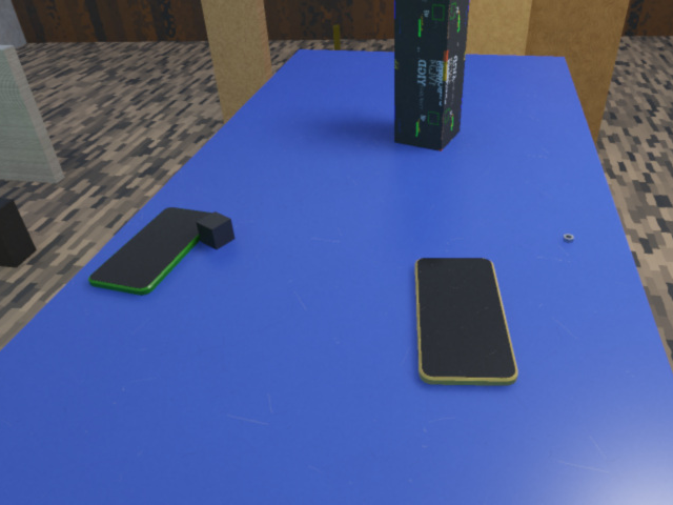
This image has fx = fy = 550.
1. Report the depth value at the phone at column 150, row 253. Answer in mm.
580 mm
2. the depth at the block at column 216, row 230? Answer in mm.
582 mm
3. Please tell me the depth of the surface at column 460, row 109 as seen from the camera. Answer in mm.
780 mm
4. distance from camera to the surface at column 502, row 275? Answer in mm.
528 mm
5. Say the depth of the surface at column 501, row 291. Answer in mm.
508 mm
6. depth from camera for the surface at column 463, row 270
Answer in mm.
524 mm
